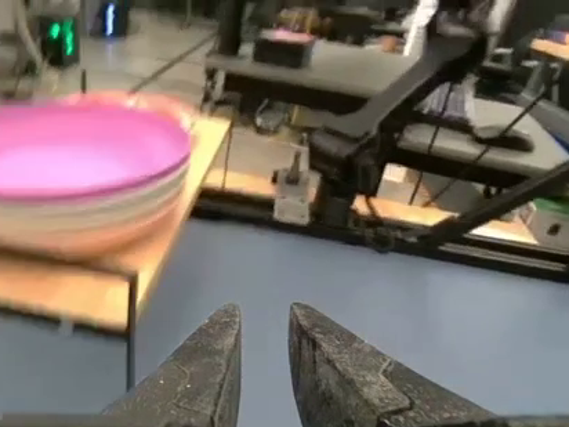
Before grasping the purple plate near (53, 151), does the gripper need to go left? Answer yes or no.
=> yes
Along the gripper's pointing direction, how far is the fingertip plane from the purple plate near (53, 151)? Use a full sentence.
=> The purple plate near (53, 151) lies ahead of the gripper tips, along the gripper axis, by 27.0 cm.
